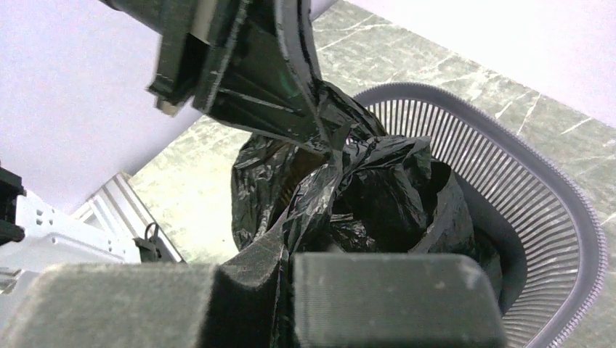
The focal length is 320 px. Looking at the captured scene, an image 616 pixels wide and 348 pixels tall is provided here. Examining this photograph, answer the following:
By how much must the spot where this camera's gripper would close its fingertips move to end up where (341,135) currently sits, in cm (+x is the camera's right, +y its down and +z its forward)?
(2.2, -4.1, 3.5)

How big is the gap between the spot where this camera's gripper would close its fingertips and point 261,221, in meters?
0.070

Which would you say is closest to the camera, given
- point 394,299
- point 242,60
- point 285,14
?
point 394,299

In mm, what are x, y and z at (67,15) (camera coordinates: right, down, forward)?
(-382, -244, 484)

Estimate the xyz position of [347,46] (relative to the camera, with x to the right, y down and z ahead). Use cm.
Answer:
(8.1, -30.2, 75.4)

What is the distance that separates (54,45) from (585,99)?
90.3 cm

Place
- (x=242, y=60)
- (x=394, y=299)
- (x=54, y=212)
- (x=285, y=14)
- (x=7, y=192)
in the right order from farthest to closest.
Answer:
1. (x=54, y=212)
2. (x=7, y=192)
3. (x=242, y=60)
4. (x=285, y=14)
5. (x=394, y=299)

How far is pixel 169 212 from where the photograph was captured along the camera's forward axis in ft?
2.126

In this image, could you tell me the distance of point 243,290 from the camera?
43 mm

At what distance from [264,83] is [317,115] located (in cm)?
3.4

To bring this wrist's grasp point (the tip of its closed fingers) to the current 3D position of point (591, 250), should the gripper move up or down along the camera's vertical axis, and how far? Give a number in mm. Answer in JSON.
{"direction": "down", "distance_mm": 38}

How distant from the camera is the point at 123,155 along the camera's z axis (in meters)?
0.698

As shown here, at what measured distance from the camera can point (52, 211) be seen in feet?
1.089

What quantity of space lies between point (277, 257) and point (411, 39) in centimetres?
76.1

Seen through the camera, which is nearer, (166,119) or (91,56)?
(91,56)

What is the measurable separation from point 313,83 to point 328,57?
62.1cm

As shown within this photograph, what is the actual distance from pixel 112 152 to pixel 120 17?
285 mm

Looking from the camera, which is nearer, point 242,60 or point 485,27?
point 242,60

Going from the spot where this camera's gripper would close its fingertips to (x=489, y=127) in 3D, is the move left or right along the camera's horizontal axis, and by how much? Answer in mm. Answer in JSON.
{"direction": "right", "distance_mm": 164}

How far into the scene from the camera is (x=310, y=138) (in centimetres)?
19.1

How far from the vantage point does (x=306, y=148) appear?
19.8 cm

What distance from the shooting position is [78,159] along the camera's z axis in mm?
632

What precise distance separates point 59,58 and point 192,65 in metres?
0.518

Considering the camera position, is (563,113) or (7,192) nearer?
(7,192)

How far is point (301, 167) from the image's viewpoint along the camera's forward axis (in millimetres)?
216

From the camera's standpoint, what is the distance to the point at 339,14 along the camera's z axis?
0.808 meters

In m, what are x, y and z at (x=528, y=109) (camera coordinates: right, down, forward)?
(0.411, -0.122, 0.598)
